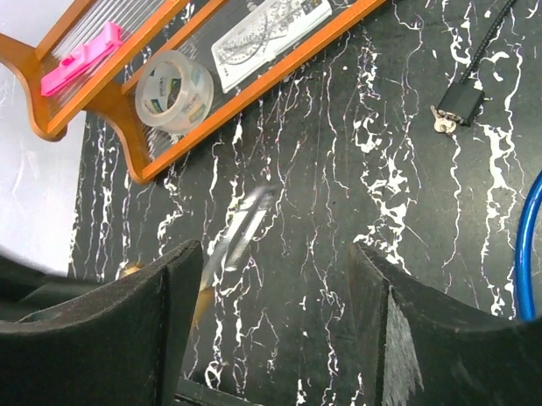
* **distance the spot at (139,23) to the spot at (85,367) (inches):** 17.4
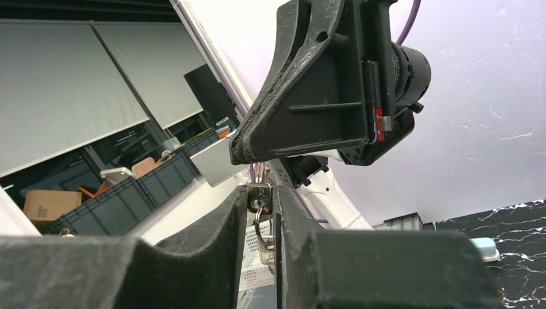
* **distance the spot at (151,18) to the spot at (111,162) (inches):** 80.8
